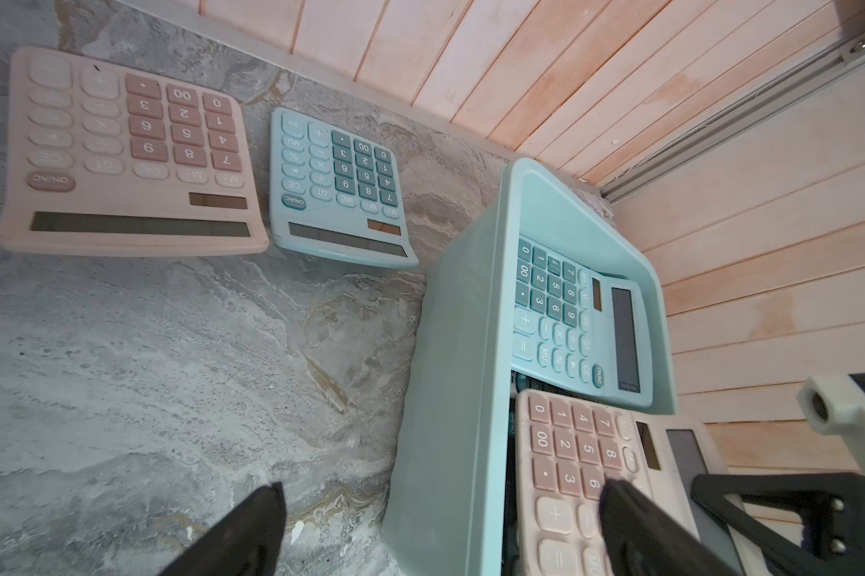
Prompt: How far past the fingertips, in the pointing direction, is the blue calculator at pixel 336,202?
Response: Moving straight along its axis, the tool tip reaches the level of the blue calculator at pixel 336,202 after 22.6 cm.

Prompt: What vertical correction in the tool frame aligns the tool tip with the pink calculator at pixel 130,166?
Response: In the tool frame, the up-or-down offset from the tool line to the pink calculator at pixel 130,166 is 6.6 cm up.

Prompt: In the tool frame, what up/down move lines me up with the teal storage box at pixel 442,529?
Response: The up/down offset of the teal storage box at pixel 442,529 from the tool axis, in the tool frame, is 9.6 cm down.

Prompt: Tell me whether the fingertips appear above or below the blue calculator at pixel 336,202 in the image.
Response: In the image, the fingertips are below the blue calculator at pixel 336,202.

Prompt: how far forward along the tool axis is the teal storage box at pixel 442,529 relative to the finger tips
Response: In the pointing direction, the distance still to close between the jaws and the teal storage box is 4.8 cm.

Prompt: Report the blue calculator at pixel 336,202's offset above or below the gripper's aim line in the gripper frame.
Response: The TCP, moving up or down in the end effector's frame to center on the blue calculator at pixel 336,202, needs to go 3.3 cm up.

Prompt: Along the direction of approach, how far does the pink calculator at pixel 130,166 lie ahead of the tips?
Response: Ignoring sideways offset, the pink calculator at pixel 130,166 is ahead of the fingertips along the gripper's axis by 16.0 cm.

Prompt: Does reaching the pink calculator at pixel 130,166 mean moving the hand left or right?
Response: With the gripper as reference, the pink calculator at pixel 130,166 sits to the left.

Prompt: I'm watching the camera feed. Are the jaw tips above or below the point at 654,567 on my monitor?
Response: In the image, the jaw tips are above the point at 654,567.

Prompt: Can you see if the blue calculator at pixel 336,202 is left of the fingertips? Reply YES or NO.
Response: YES

